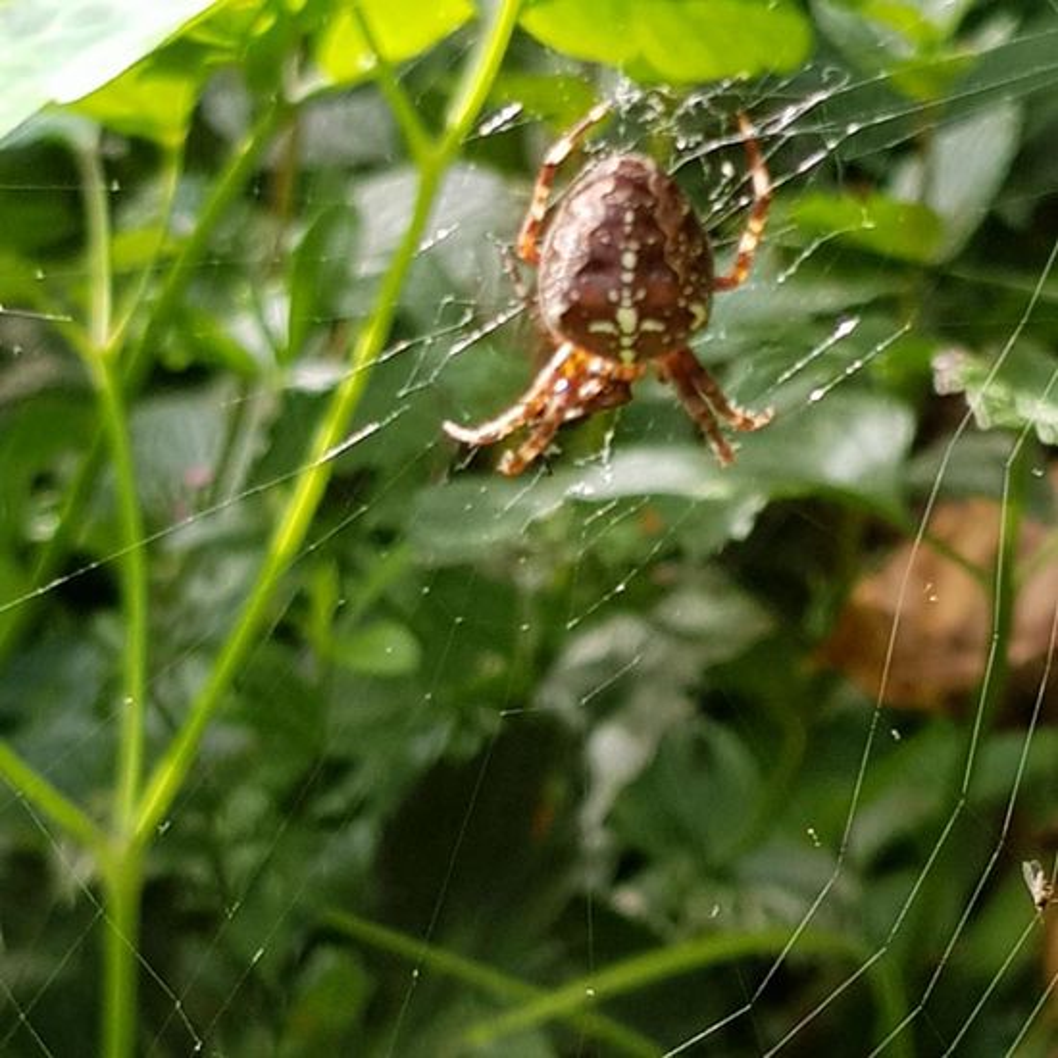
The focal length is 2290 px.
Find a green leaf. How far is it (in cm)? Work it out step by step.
Location: (587, 485)
Opposite edges: (410, 524), (749, 481)
Apparent span = sqrt((749 - 410)^2 + (524 - 481)^2) = 342 px
Real span: about 3.5 cm
Distance from the camera = focal length * real span / apparent span = 2290 * 3.5 / 342 = 23.4 cm
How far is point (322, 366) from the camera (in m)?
0.235
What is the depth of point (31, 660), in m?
0.251
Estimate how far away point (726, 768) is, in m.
0.252
